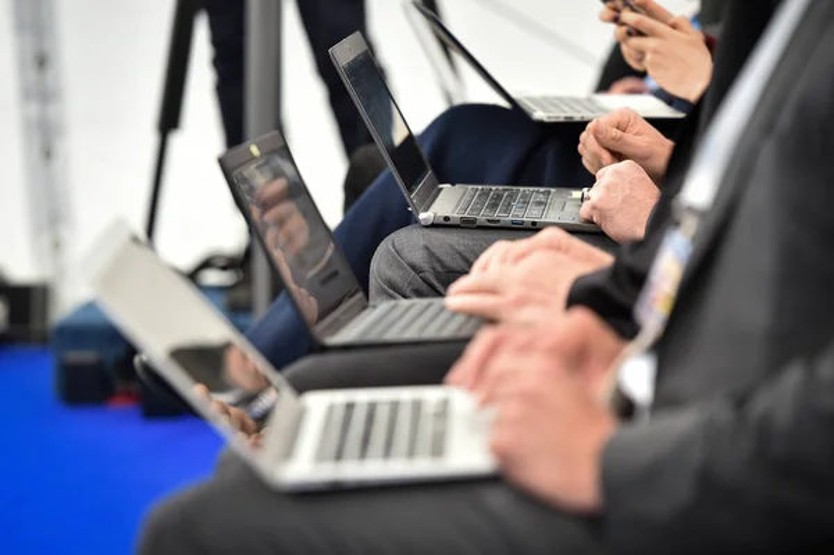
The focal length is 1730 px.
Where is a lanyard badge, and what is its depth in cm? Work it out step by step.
Pixel: (663, 284)
Opposite edges: (644, 342), (683, 227)
Size in the image = sqrt((683 - 644)^2 + (342 - 227)^2) = 121 px
Real size ≈ 10.7 cm
Distance from the camera = focal length * real size / size in the image = 1730 * 10.7 / 121 = 153.0 cm
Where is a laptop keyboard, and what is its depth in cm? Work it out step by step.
Pixel: (384, 430)
Opposite edges: (320, 438), (446, 424)
Size in the image = sqrt((446 - 320)^2 + (438 - 424)^2) = 127 px
Real size ≈ 11.2 cm
Distance from the camera = focal length * real size / size in the image = 1730 * 11.2 / 127 = 152.6 cm
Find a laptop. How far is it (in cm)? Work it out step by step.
Pixel: (280, 409)
Opposite edges: (85, 267), (483, 476)
Size in the image = sqrt((483 - 85)^2 + (476 - 267)^2) = 450 px
Real size ≈ 39.7 cm
Distance from the camera = focal length * real size / size in the image = 1730 * 39.7 / 450 = 152.6 cm
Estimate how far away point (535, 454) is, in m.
1.42
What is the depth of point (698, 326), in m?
1.46
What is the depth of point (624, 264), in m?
1.76
